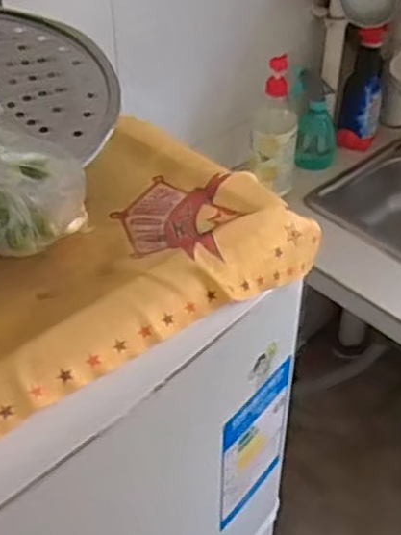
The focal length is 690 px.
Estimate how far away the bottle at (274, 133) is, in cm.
117.0
